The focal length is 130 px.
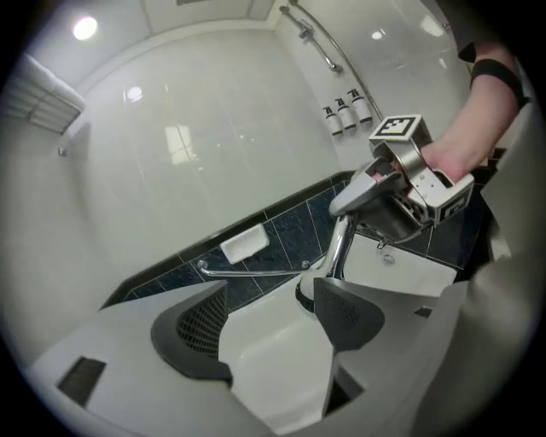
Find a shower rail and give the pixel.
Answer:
[321,52]

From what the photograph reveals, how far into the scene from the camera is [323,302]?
0.076 meters

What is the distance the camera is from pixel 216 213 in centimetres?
56.5

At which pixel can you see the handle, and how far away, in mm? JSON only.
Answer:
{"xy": [339, 246], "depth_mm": 157}

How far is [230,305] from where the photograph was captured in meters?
0.667

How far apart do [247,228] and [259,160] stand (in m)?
0.331

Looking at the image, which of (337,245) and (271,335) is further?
(271,335)

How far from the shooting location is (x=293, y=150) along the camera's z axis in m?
0.636

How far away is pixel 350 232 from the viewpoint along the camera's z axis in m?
0.158

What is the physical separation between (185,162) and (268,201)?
1.390 feet

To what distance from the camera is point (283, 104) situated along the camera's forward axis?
0.571 m

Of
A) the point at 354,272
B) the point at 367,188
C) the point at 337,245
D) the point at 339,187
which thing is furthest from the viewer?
the point at 339,187

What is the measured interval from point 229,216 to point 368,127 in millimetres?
808

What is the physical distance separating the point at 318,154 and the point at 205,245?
2.565 ft

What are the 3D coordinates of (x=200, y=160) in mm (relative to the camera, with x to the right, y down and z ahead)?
(-303, -242, 502)

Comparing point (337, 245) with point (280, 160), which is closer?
point (337, 245)

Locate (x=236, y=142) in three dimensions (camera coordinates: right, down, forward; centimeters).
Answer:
(-15.3, -34.0, 53.8)

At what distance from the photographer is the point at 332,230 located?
825 millimetres

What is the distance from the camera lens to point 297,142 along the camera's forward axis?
0.634 metres
